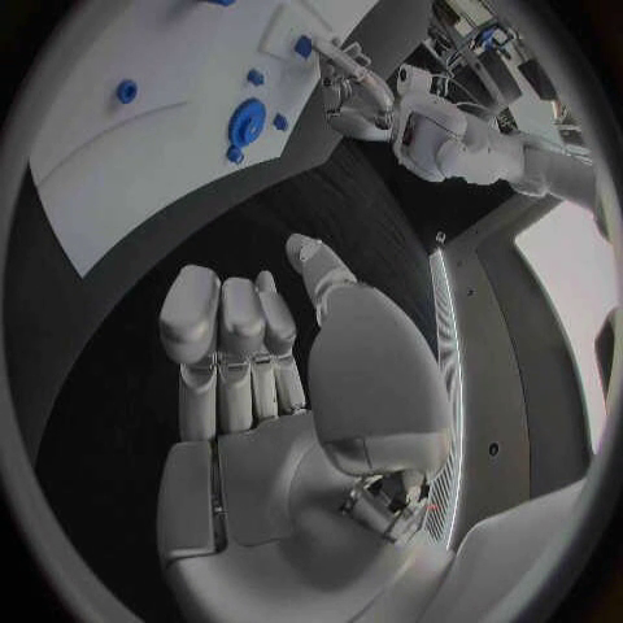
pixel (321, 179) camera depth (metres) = 1.23
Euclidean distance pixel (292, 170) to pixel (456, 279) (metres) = 2.17
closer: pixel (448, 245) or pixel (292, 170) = pixel (292, 170)
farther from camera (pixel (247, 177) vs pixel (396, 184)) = pixel (396, 184)
